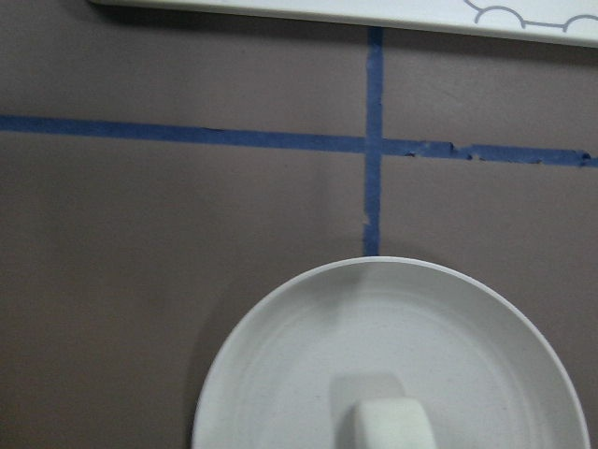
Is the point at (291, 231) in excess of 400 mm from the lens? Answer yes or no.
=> no
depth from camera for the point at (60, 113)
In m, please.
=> 0.264
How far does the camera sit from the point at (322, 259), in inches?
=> 10.0
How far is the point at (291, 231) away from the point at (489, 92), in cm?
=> 14.9
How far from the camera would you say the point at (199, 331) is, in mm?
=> 250
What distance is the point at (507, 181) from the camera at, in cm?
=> 26.0
